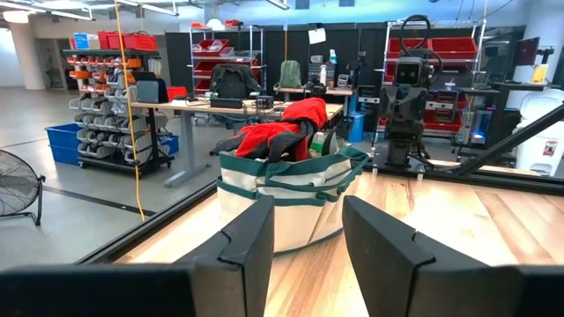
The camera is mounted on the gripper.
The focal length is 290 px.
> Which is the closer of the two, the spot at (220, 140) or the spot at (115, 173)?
spot at (115, 173)
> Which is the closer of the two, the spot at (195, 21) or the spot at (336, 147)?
spot at (336, 147)
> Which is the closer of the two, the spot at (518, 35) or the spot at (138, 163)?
spot at (138, 163)
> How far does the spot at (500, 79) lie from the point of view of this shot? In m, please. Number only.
3.54
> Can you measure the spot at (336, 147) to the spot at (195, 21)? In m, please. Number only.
5.47
